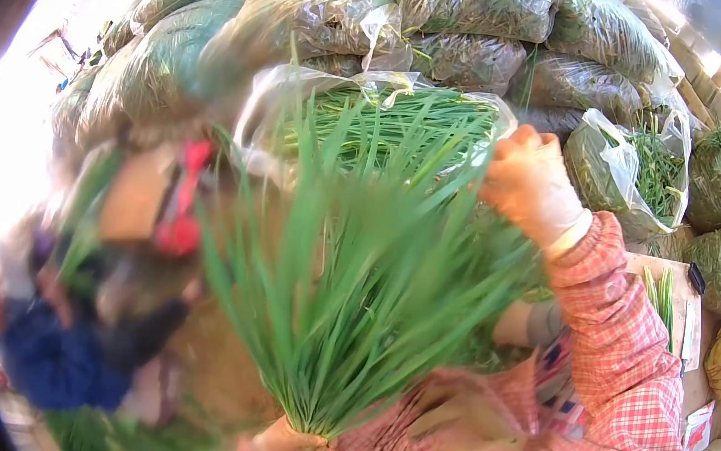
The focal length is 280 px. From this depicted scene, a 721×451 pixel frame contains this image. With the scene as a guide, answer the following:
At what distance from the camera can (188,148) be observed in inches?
34.03

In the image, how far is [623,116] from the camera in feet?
2.11

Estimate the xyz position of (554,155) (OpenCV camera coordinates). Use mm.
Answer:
(172, -67, 205)

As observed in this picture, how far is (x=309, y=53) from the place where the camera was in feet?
2.15

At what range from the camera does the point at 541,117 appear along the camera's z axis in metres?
0.80

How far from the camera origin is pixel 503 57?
0.65 metres

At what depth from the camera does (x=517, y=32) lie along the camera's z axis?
0.55 m

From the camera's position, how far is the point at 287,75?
0.54 meters

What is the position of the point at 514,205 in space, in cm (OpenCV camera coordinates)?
(13.0, -1.9, 21.4)

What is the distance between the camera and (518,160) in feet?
0.67

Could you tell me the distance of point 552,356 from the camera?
1.234 feet

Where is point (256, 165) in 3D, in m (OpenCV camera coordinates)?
(-0.229, -0.131, 0.578)
